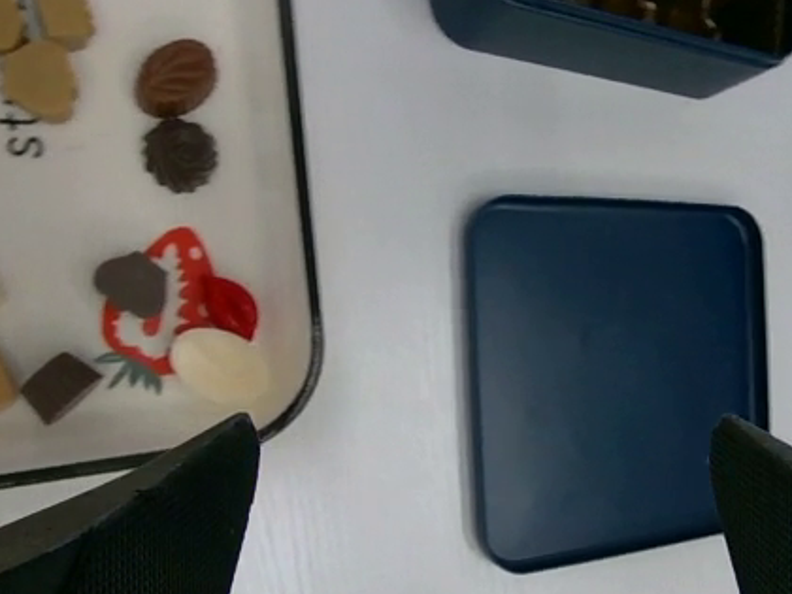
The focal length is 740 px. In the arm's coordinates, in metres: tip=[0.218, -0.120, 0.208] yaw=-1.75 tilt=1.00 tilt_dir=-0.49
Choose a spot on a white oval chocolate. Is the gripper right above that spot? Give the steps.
White oval chocolate: pixel (219, 366)
Where the gripper would land: (303, 409)
Gap right in the picture ~ -0.034 m
Gap up in the picture ~ 0.017 m
Picture right, in the arm's axes = (cos(yaw), sin(yaw)) = (cos(-1.75), sin(-1.75)) = (-0.178, -0.984)
Picture up, in the arm's axes = (-sin(yaw), cos(yaw)) = (0.984, -0.178)
Move = gap right * picture right + gap up * picture up = -0.034 * (-0.178, -0.984) + 0.017 * (0.984, -0.178) = (0.023, 0.030) m
Target = tip + move = (0.218, -0.120) + (0.023, 0.030) = (0.241, -0.090) m
Distance to move = sqrt(0.023**2 + 0.030**2) = 0.038 m
Lined up (within 0.02 m)? 0.038 >= 0.02, so no
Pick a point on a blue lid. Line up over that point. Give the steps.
Blue lid: pixel (617, 319)
Where the gripper would land: (303, 409)
Gap right in the picture ~ 0.168 m
Gap up in the picture ~ 0.045 m
Picture right, in the arm's axes = (cos(yaw), sin(yaw)) = (cos(-1.75), sin(-1.75)) = (-0.178, -0.984)
Picture up, in the arm's axes = (-sin(yaw), cos(yaw)) = (0.984, -0.178)
Move = gap right * picture right + gap up * picture up = 0.168 * (-0.178, -0.984) + 0.045 * (0.984, -0.178) = (0.014, -0.173) m
Target = tip + move = (0.218, -0.120) + (0.014, -0.173) = (0.232, -0.293) m
Distance to move = sqrt(0.014**2 + (-0.173)**2) = 0.174 m
Lined up before the move (within 0.02 m)? 0.174 >= 0.02, so no
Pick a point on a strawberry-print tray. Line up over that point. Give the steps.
Strawberry-print tray: pixel (10, 189)
Where the gripper would land: (303, 409)
Gap right in the picture ~ -0.110 m
Gap up in the picture ~ 0.084 m
Picture right, in the arm's axes = (cos(yaw), sin(yaw)) = (cos(-1.75), sin(-1.75)) = (-0.178, -0.984)
Picture up, in the arm's axes = (-sin(yaw), cos(yaw)) = (0.984, -0.178)
Move = gap right * picture right + gap up * picture up = -0.110 * (-0.178, -0.984) + 0.084 * (0.984, -0.178) = (0.102, 0.093) m
Target = tip + move = (0.218, -0.120) + (0.102, 0.093) = (0.320, -0.027) m
Distance to move = sqrt(0.102**2 + 0.093**2) = 0.138 m
Lined up before the move (within 0.02 m)? 0.138 >= 0.02, so no
